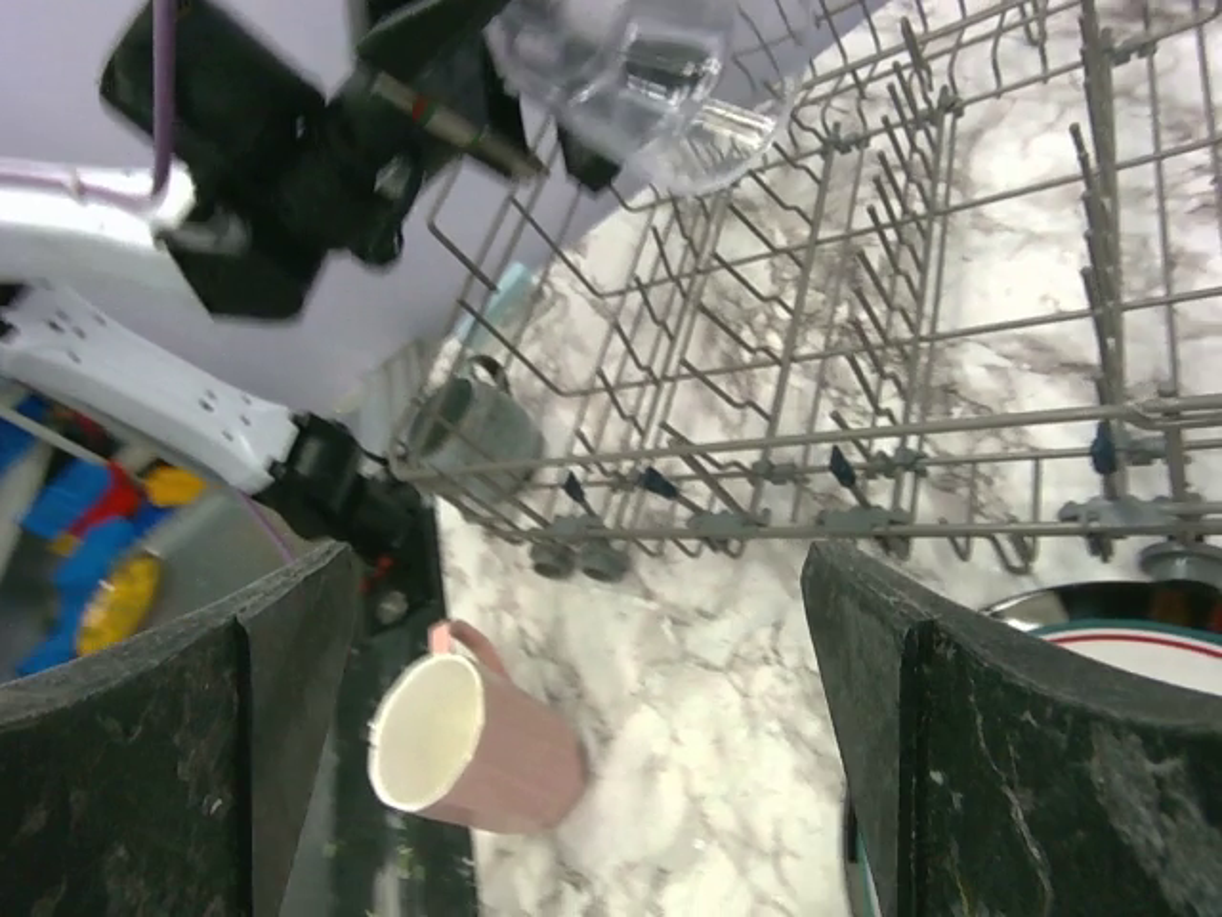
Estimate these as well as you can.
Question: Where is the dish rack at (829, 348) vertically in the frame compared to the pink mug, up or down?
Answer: up

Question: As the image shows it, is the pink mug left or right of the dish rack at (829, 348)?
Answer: left

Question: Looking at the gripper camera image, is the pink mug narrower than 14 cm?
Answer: yep

